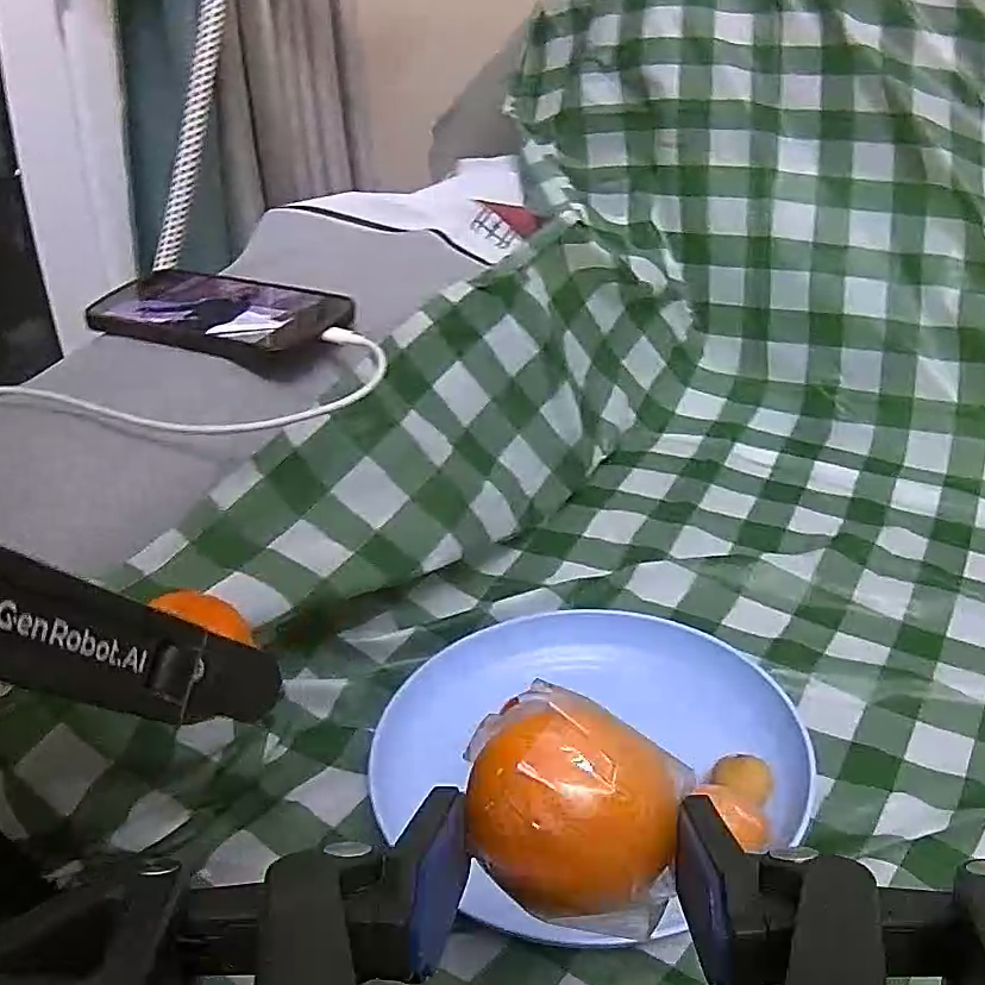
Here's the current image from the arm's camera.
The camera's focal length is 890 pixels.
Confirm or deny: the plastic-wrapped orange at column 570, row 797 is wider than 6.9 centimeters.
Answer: No
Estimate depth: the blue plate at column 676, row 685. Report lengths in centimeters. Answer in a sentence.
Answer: The blue plate at column 676, row 685 is at a depth of 44.8 centimeters.
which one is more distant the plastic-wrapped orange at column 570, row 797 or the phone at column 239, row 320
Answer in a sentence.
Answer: Of the two, the plastic-wrapped orange at column 570, row 797 and the phone at column 239, row 320, the farther is the phone.
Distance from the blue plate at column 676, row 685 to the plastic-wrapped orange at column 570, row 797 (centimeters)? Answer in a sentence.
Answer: Taking depth into account, the plastic-wrapped orange at column 570, row 797 and the blue plate at column 676, row 685 are 32.2 centimeters apart.
